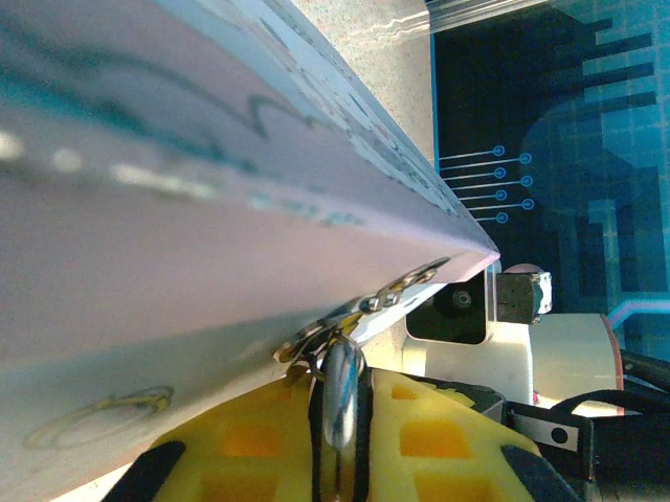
Q1. In this image, is the padlock located at (340,389) over 0.09 m away from the camera? Reply YES or NO.
A1. NO

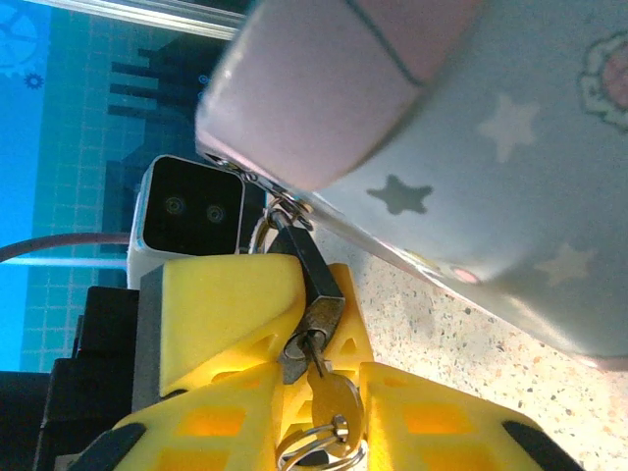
Q2. In this image, is the padlock located at (317,279) over 0.038 m away from the camera? Reply YES or NO.
A2. YES

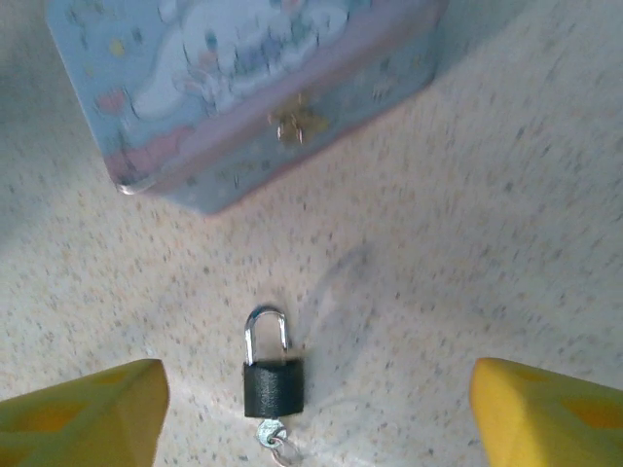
Q3. In this image, is the key located at (271,437) over 0.4 m away from the camera? Reply YES or NO.
A3. NO

